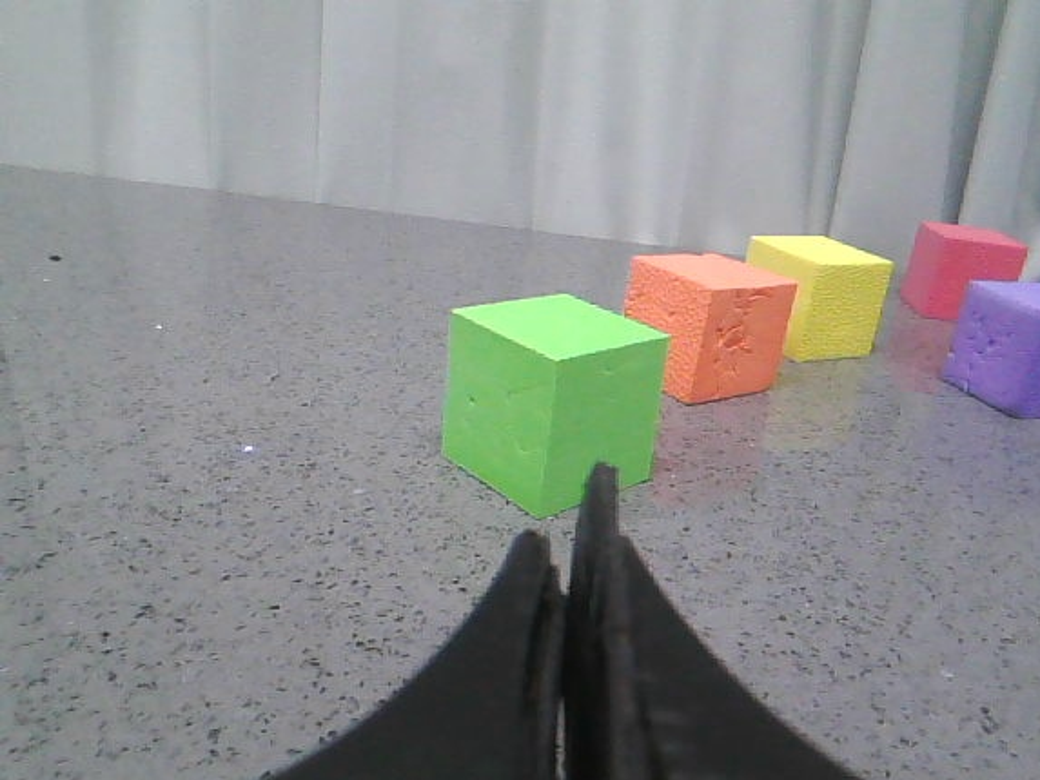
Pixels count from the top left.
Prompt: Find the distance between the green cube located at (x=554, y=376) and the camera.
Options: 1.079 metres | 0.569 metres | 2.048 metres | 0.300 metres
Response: 0.300 metres

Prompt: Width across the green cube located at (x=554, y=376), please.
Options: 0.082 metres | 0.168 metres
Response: 0.082 metres

